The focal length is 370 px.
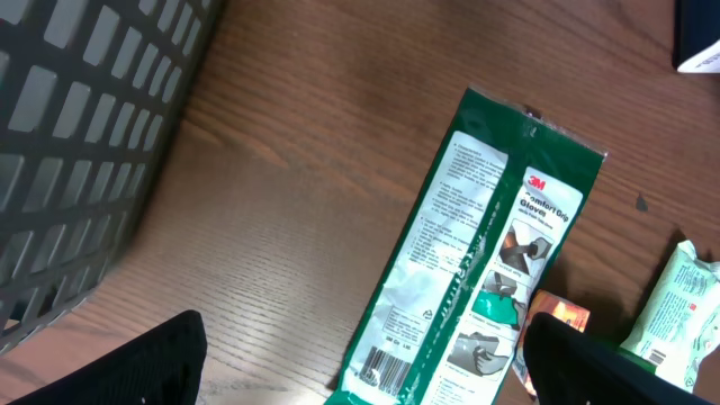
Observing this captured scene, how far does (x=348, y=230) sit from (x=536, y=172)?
0.17m

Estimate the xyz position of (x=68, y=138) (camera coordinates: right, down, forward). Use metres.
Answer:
(-0.137, -0.030, 0.168)

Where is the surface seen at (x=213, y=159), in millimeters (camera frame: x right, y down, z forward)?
(-126, -37, 307)

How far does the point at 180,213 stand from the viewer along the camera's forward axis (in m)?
0.31

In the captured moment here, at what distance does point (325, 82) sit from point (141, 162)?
15.4 cm

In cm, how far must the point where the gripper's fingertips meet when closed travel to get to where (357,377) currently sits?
24.0

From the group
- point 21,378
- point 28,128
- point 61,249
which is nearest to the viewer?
point 28,128

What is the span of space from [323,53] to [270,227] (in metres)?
0.15

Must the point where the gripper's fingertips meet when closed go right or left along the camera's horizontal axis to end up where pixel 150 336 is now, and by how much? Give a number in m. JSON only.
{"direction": "left", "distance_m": 0.044}

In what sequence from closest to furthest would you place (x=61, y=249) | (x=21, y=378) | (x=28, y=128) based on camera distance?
(x=28, y=128), (x=61, y=249), (x=21, y=378)

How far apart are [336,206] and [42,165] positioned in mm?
196

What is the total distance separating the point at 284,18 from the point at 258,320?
257 mm

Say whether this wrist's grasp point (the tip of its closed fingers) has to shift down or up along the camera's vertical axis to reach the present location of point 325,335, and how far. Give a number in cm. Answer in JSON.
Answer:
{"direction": "down", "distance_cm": 8.1}

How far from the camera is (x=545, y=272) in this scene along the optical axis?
12.72 inches

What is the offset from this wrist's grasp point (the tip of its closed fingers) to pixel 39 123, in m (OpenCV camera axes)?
(-0.131, -0.066, 0.053)

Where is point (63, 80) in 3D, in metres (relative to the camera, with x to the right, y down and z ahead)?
(-0.125, -0.051, 0.152)

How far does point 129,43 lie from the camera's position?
0.18m

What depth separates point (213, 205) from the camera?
0.31 metres

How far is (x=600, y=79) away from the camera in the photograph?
1.064 feet

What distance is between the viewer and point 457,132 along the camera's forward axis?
315 millimetres

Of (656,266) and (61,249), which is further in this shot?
(656,266)

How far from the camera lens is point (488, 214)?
0.31 metres

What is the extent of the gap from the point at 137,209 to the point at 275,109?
0.446ft

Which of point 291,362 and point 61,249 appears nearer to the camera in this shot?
point 61,249

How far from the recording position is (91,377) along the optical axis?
62mm

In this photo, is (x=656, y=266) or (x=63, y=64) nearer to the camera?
(x=63, y=64)

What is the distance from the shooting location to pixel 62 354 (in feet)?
1.00
